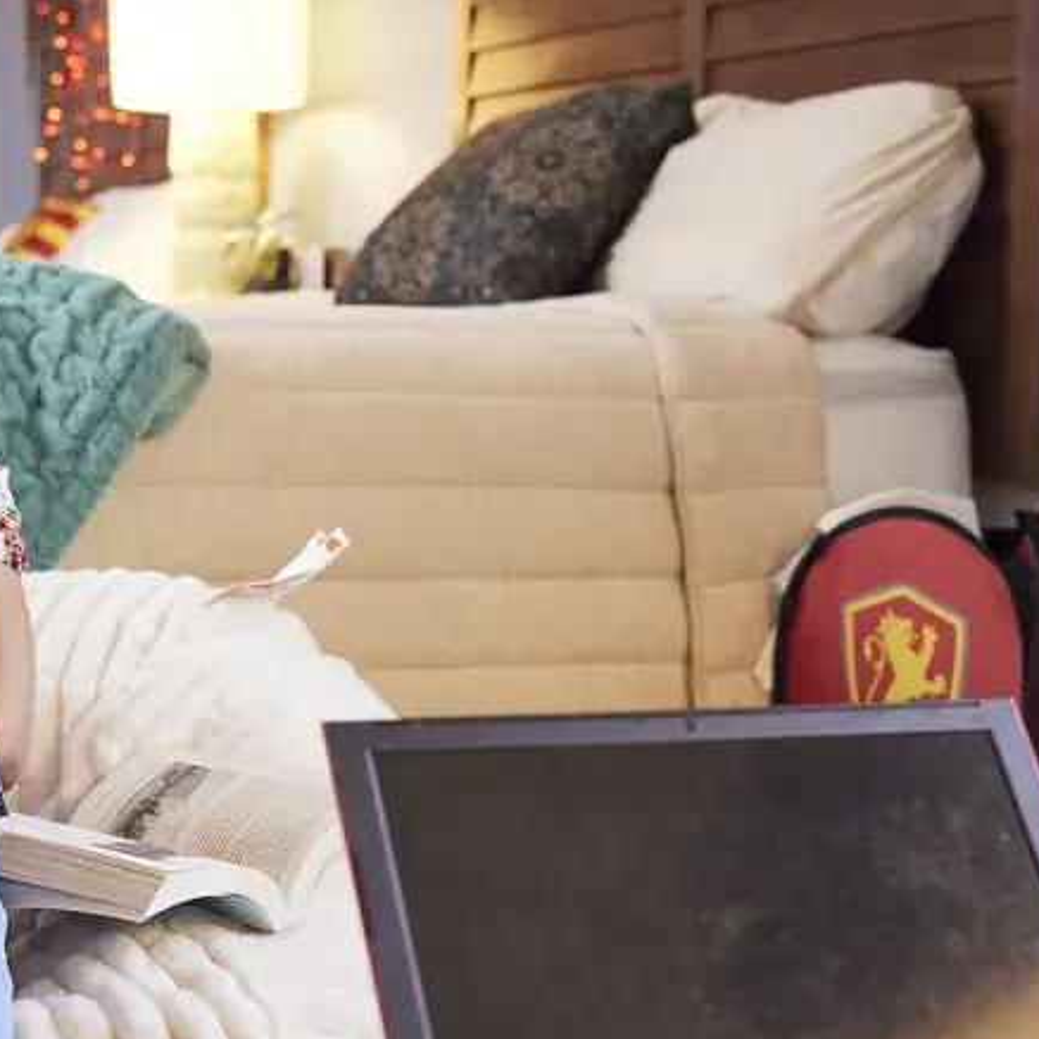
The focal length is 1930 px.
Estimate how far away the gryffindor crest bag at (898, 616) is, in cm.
208.0
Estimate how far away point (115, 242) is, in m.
3.904
